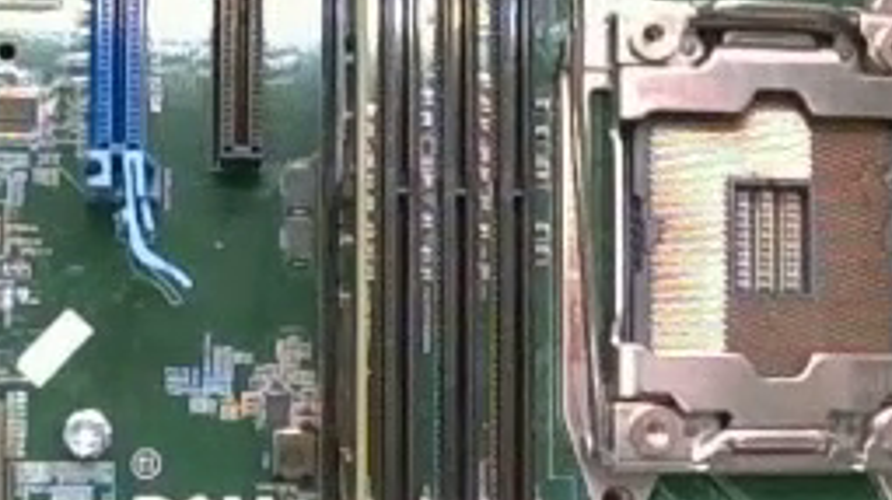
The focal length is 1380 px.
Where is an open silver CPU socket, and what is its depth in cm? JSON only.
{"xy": [764, 246], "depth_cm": 24.9}
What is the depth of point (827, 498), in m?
0.25
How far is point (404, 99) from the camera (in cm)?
24.2
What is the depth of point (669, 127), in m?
0.25
